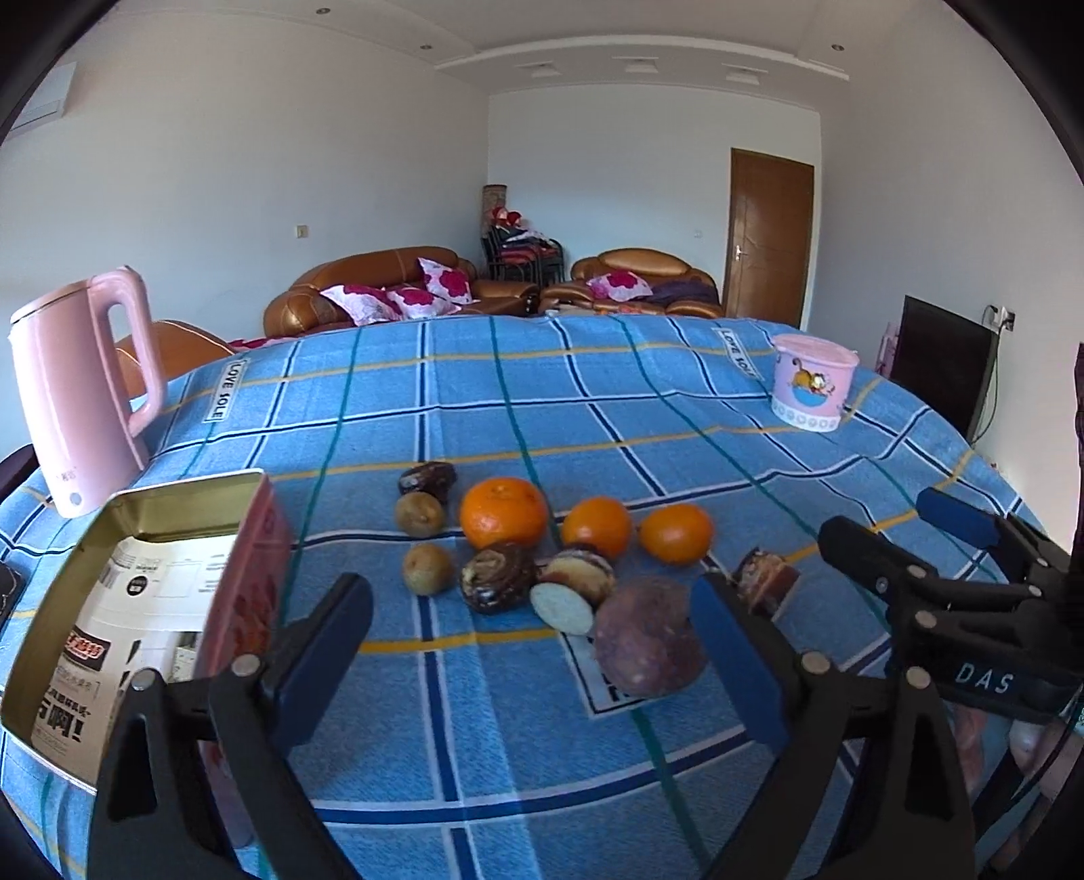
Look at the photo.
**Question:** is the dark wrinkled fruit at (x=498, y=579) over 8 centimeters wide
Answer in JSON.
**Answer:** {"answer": false}

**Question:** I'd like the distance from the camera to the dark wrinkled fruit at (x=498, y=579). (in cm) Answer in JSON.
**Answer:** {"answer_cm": 17.8}

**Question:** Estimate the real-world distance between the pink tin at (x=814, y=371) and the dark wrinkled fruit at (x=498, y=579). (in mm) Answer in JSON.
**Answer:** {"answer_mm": 363}

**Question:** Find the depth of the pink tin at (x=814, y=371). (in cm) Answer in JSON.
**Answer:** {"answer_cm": 33.3}

